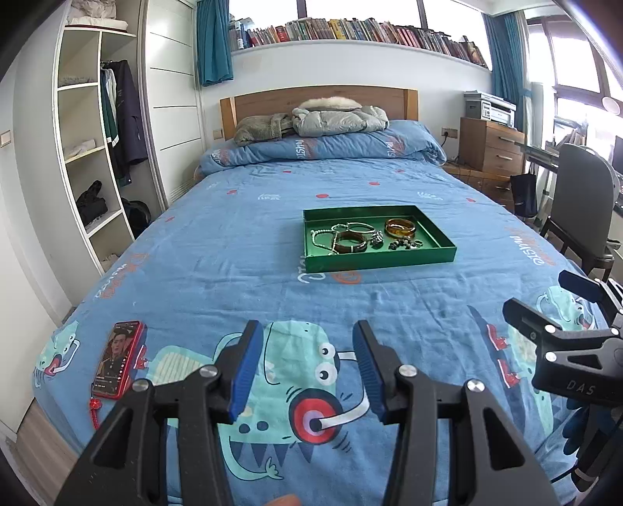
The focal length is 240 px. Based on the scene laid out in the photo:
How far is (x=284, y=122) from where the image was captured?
1270 millimetres

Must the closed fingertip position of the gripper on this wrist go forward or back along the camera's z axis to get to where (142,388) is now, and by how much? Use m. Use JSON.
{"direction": "back", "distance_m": 0.070}

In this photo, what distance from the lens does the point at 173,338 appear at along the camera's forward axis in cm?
32.2

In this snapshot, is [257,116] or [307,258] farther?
[257,116]

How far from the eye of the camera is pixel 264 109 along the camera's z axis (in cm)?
155.4

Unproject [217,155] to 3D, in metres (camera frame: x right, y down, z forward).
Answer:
(-0.552, -0.650, 1.283)

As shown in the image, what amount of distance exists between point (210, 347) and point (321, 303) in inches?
7.01

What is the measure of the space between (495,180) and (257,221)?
6.226 ft

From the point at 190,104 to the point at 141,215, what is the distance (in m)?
0.980

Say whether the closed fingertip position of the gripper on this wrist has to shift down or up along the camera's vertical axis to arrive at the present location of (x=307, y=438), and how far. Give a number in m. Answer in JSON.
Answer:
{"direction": "down", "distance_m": 0.154}

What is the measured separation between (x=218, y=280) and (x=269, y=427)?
0.940 feet

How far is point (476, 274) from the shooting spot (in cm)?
37.8

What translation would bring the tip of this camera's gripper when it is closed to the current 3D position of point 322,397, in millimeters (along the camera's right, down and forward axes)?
(16, 122, 116)

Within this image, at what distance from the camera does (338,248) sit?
46.7 centimetres

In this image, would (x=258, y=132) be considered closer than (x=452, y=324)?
No

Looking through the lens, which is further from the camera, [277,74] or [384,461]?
[277,74]

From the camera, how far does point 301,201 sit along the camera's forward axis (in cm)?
72.6

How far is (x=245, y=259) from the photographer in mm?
478

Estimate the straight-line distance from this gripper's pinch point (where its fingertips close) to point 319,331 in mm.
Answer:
201

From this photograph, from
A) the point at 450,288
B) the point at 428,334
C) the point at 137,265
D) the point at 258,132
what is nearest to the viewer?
the point at 428,334

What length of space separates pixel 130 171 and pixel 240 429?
5.372 feet

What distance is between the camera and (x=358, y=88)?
143.1cm

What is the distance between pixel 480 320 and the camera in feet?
0.953

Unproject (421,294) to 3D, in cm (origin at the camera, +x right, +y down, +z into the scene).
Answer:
(18.3, 5.3, 35.5)

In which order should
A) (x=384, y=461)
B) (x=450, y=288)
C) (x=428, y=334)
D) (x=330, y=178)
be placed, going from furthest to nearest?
(x=330, y=178) > (x=450, y=288) > (x=428, y=334) > (x=384, y=461)

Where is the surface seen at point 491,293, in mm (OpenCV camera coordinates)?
(325, 56, 331)

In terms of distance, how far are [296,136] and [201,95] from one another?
1.068 meters
